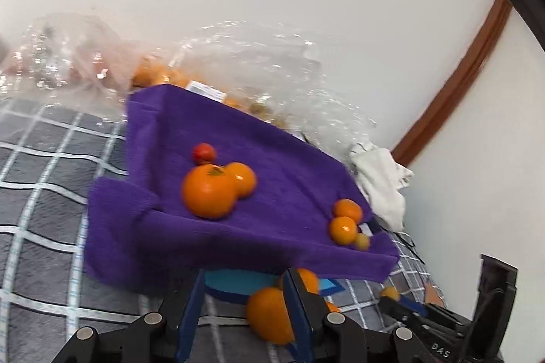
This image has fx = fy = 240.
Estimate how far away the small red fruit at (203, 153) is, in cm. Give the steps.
Real span ≈ 2.2 cm
Opposite edges: (192, 154), (216, 152)
Span in the image = sqrt((216 - 192)^2 + (154 - 152)^2) = 24 px
Depth = focal length * real span / span in the image = 240 * 2.2 / 24 = 22.0 cm
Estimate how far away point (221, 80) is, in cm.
33.3
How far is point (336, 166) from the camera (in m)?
0.381
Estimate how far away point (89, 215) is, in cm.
10.6
